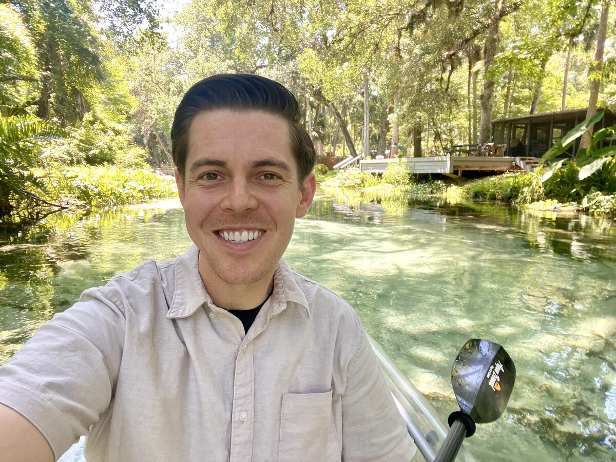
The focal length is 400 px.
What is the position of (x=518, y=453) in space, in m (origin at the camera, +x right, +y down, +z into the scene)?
(1.08, 1.14, 2.06)

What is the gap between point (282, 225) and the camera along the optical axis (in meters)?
1.19

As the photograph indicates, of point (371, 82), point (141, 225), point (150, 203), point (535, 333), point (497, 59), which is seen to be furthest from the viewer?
point (371, 82)

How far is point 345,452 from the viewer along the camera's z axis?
114cm

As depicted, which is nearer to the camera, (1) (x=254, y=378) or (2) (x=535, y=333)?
(1) (x=254, y=378)

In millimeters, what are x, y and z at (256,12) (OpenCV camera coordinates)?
(-1619, -6870, 12570)

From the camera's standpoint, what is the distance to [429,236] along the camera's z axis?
7.33 meters

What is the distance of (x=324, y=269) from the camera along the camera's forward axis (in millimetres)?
5270

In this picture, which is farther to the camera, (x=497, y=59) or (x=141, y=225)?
(x=497, y=59)

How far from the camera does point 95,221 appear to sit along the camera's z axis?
8344 millimetres

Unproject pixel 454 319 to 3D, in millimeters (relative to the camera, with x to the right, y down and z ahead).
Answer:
(1356, 822, 3719)

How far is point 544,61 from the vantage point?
10211 millimetres

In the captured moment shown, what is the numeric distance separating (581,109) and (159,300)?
20.5 m

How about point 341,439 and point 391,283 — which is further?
point 391,283

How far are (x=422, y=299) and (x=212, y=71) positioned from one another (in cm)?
2608

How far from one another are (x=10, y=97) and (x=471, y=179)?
16.6m

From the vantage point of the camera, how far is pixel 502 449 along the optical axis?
2096mm

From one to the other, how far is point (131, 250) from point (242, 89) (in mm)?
5224

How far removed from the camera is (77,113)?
17422 millimetres

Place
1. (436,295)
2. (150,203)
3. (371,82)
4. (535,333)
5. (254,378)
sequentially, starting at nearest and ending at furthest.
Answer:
1. (254,378)
2. (535,333)
3. (436,295)
4. (150,203)
5. (371,82)

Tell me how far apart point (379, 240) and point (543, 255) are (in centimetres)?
251

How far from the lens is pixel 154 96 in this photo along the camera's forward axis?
2984 centimetres

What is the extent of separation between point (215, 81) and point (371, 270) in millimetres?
4300
